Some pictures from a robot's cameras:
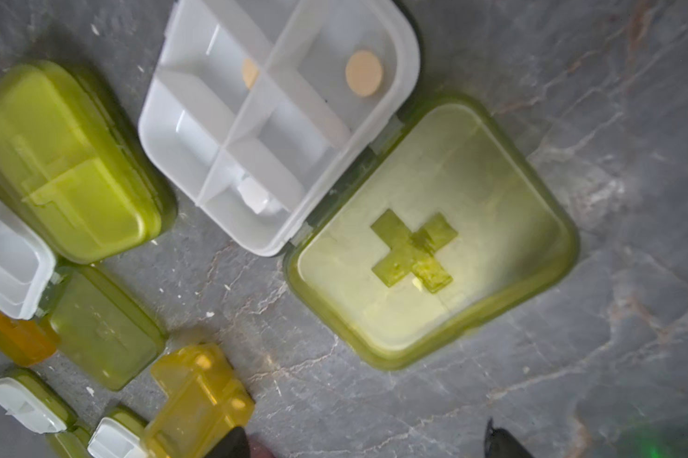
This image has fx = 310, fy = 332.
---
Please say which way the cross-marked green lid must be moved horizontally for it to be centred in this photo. left
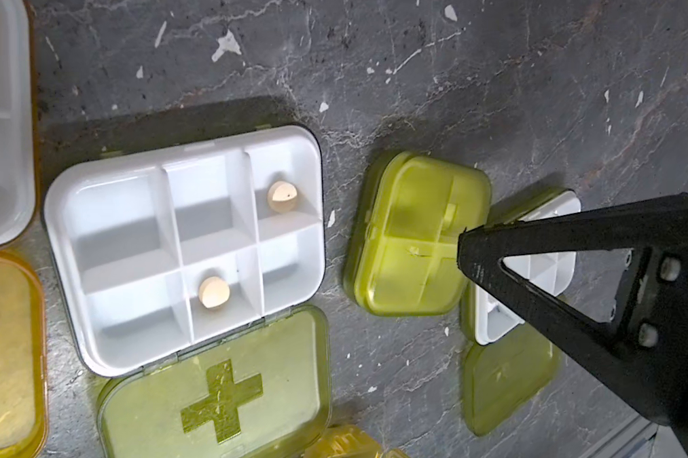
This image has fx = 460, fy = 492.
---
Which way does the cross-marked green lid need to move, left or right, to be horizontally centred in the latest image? right
